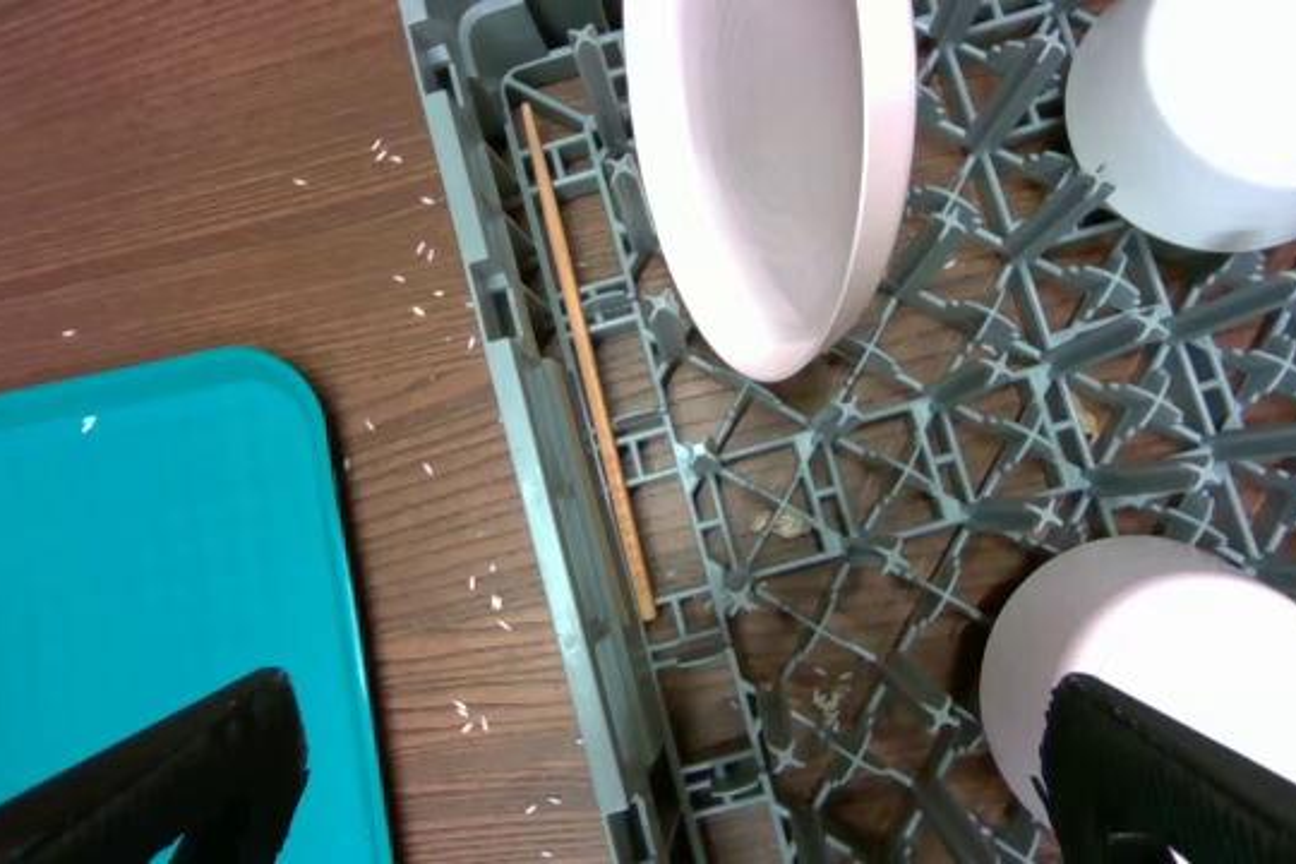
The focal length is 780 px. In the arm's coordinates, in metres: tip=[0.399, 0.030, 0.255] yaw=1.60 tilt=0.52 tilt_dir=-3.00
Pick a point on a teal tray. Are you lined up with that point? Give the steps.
Teal tray: at (130, 572)
Going straight down, the gripper lands at: (708, 562)
Error right in the picture ≈ -0.279 m
Error up in the picture ≈ -0.011 m
Picture right, in the arm's axes = (cos(yaw), sin(yaw)) = (cos(1.60), sin(1.60)) = (-0.029, 1.000)
Picture up, in the arm's axes = (-sin(yaw), cos(yaw)) = (-1.000, -0.029)
Move = error right × picture right + error up × picture up = -0.279 × (-0.029, 1.000) + (-0.011) × (-1.000, -0.029) = (0.019, -0.279) m
Target = tip + move = (0.399, 0.030) + (0.019, -0.279) = (0.418, -0.249) m
Distance to move = √(0.019² + (-0.279)²) = 0.280 m
Lined up (within 0.02 m)? 0.280 ≥ 0.02, so no
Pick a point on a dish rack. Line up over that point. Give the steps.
Dish rack: at (1086, 385)
Going straight down, the gripper lands at: (708, 562)
Error right in the picture ≈ 0.160 m
Error up in the picture ≈ 0.077 m
Picture right, in the arm's axes = (cos(yaw), sin(yaw)) = (cos(1.60), sin(1.60)) = (-0.029, 1.000)
Picture up, in the arm's axes = (-sin(yaw), cos(yaw)) = (-1.000, -0.029)
Move = error right × picture right + error up × picture up = 0.160 × (-0.029, 1.000) + 0.077 × (-1.000, -0.029) = (-0.082, 0.158) m
Target = tip + move = (0.399, 0.030) + (-0.082, 0.158) = (0.317, 0.188) m
Distance to move = √((-0.082)² + 0.158²) = 0.178 m
Lined up before the move (within 0.02 m)? 0.178 ≥ 0.02, so no
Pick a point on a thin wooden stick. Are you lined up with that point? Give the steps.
Thin wooden stick: at (529, 123)
Going straight down, the gripper lands at: (708, 562)
Error right in the picture ≈ -0.084 m
Error up in the picture ≈ 0.200 m
Picture right, in the arm's axes = (cos(yaw), sin(yaw)) = (cos(1.60), sin(1.60)) = (-0.029, 1.000)
Picture up, in the arm's axes = (-sin(yaw), cos(yaw)) = (-1.000, -0.029)
Move = error right × picture right + error up × picture up = -0.084 × (-0.029, 1.000) + 0.200 × (-1.000, -0.029) = (-0.198, -0.090) m
Target = tip + move = (0.399, 0.030) + (-0.198, -0.090) = (0.201, -0.060) m
Distance to move = √((-0.198)² + (-0.090)²) = 0.217 m
Lined up (within 0.02 m)? 0.217 ≥ 0.02, so no
